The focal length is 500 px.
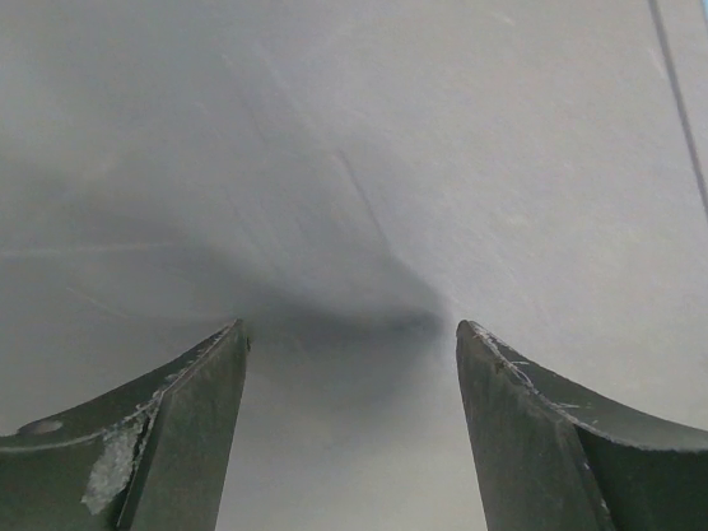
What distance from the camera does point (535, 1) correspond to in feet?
0.482

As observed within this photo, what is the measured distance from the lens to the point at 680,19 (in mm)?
154

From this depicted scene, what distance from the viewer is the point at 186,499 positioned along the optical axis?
9.8 cm

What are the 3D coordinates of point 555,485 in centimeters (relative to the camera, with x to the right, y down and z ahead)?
(3.2, 3.5, 7.8)

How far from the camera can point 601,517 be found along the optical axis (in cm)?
6.4

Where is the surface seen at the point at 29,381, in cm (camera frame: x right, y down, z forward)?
(-9.9, 3.5, 15.0)

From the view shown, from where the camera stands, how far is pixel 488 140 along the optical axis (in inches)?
6.04

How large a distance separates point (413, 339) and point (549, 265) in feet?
0.169

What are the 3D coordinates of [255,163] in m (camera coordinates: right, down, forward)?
(-0.029, -0.030, 0.146)

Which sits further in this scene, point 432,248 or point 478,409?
point 432,248

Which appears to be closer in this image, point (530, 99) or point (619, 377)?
point (530, 99)

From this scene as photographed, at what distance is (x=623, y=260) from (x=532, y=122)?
0.057m

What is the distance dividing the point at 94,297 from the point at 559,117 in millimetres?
152

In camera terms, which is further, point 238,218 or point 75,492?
point 238,218

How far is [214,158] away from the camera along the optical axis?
0.144 metres

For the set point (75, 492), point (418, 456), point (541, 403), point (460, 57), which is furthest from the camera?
point (418, 456)

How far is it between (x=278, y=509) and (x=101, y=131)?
0.439 feet

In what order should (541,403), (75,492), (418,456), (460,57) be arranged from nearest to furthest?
(75,492) → (541,403) → (460,57) → (418,456)

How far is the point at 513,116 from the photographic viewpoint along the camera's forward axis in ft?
0.501

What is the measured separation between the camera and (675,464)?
0.161 feet

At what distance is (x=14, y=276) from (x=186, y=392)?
8.2 cm

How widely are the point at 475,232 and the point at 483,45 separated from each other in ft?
0.183

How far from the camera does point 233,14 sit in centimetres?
13.7
